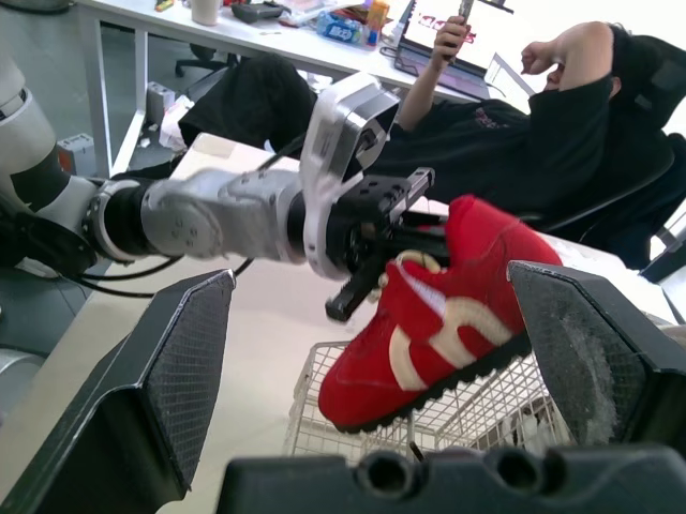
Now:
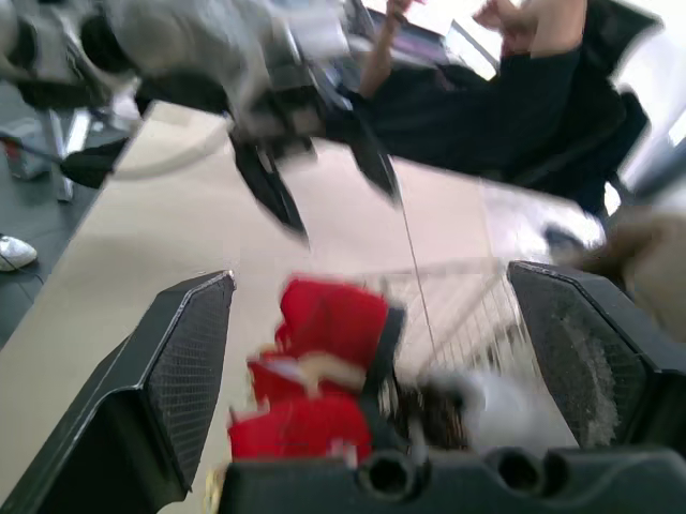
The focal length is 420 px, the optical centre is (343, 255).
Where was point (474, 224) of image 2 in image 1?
hidden
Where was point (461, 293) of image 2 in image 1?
hidden
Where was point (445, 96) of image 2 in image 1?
[484, 134]
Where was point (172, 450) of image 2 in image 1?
on the gripper
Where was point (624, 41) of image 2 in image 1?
[676, 86]
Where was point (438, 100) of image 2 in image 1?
[478, 137]
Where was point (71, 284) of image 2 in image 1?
[104, 315]
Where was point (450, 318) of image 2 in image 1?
hidden
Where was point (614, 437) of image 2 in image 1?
on the gripper
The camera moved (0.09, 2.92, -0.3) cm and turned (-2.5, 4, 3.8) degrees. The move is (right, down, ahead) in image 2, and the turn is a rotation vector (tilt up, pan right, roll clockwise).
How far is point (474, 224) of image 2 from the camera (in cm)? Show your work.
Match in image 1: hidden, so can't triangulate
Depth ≈ 66.5 cm
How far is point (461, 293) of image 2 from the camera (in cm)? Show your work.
Match in image 1: hidden, so can't triangulate
Depth ≈ 54.0 cm
